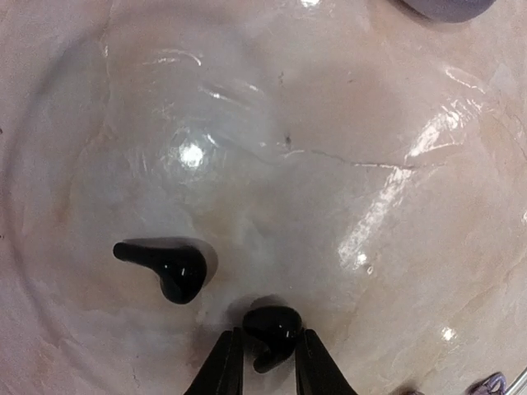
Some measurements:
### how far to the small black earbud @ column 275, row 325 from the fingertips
1.2 centimetres

